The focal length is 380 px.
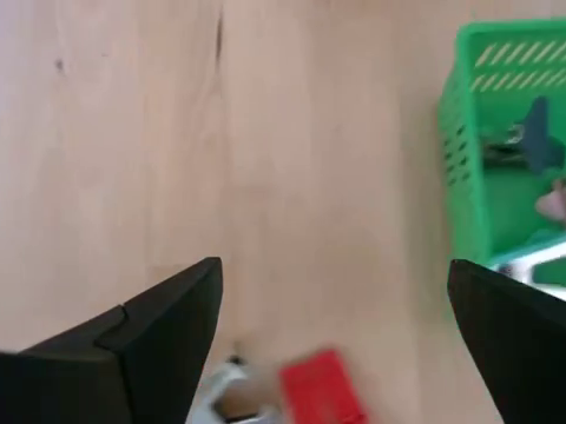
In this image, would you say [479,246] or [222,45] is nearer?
[479,246]

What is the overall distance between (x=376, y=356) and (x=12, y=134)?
0.761 feet

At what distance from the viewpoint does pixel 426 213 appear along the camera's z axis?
0.21m

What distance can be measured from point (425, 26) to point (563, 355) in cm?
20.0

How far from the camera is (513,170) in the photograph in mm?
202

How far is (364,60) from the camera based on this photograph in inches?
8.32

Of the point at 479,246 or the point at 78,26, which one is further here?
the point at 78,26

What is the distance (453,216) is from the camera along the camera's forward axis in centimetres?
19.8

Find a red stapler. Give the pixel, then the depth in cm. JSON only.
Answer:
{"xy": [323, 386], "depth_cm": 20.0}

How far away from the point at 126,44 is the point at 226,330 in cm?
16.7

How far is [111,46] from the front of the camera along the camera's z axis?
0.707 ft

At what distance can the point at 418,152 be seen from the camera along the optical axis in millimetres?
208

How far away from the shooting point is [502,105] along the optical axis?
0.680ft

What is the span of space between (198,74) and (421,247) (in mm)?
156

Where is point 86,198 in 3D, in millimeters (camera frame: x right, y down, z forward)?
(-106, -7, 212)

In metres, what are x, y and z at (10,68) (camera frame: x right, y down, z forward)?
(-0.149, -0.078, 0.216)

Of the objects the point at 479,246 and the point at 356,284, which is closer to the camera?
the point at 479,246

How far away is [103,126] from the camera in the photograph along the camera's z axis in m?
0.21
